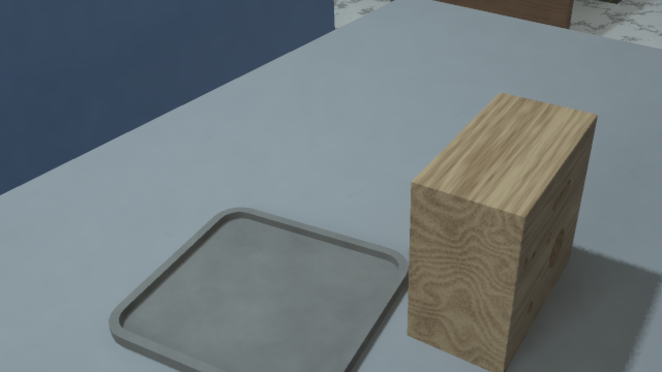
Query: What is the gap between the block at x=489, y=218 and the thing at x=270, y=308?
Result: 1 inch.
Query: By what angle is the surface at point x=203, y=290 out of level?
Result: 0 degrees.
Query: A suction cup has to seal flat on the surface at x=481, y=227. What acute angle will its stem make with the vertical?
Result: 90 degrees.
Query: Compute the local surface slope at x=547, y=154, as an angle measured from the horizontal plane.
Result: 0 degrees.
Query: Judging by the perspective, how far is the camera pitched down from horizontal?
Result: 34 degrees.
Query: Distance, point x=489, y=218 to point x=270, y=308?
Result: 8 inches.
